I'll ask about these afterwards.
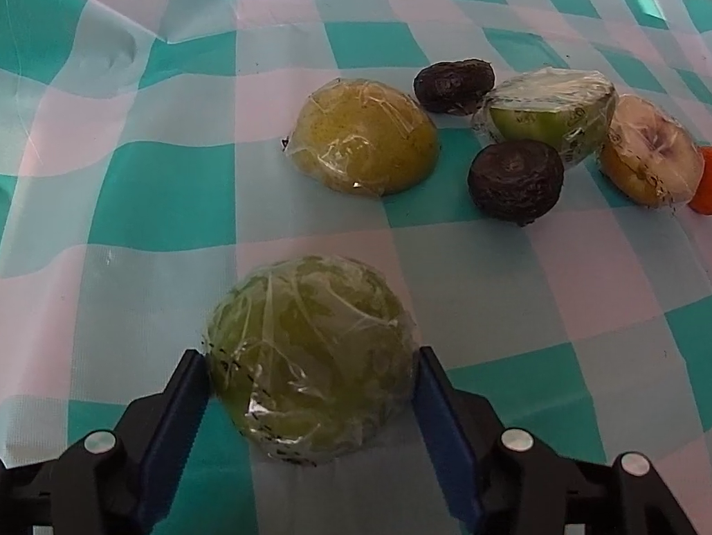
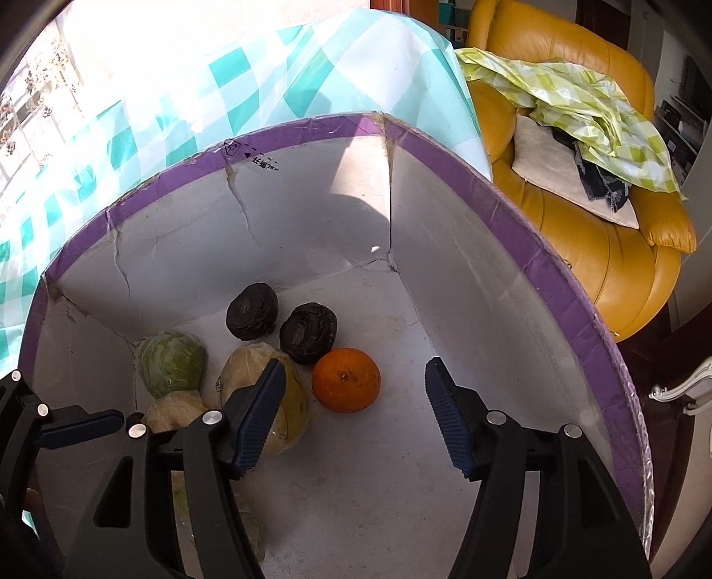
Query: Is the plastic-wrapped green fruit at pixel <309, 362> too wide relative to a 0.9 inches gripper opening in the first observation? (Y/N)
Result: Y
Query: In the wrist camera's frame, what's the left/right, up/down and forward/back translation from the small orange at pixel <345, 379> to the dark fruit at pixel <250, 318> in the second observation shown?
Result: left by 2.3 inches; up by 1.1 inches; forward by 1.0 inches
